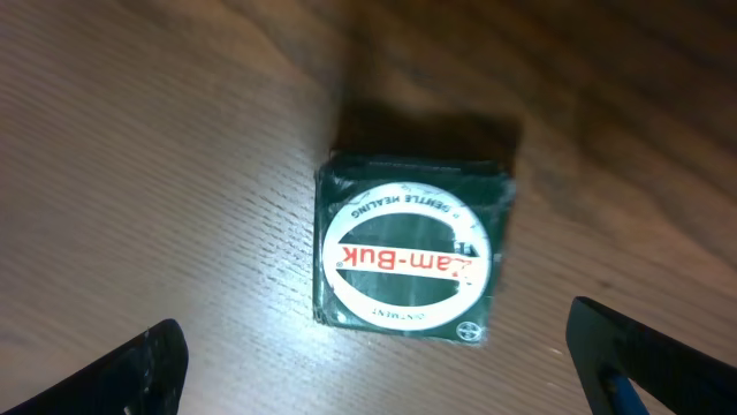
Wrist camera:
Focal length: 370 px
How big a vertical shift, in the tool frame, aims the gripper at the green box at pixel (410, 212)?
up by 0.7 in
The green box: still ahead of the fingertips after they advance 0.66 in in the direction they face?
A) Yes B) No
A)
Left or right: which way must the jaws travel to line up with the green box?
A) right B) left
A)
